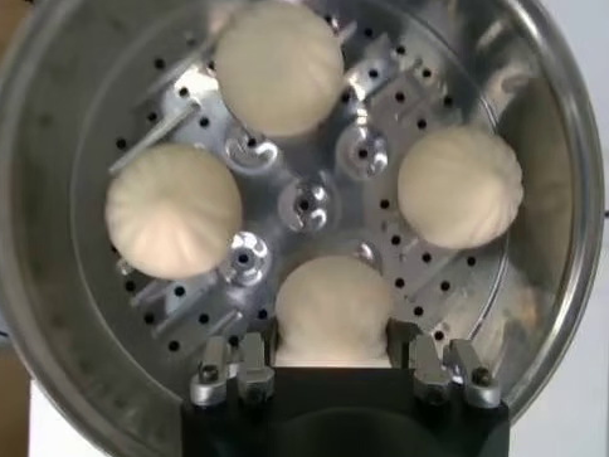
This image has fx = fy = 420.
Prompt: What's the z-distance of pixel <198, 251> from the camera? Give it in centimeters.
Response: Around 22.2 centimeters

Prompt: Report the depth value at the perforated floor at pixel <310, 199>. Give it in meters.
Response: Around 0.267 meters

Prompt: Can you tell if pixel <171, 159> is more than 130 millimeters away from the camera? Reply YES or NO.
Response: YES

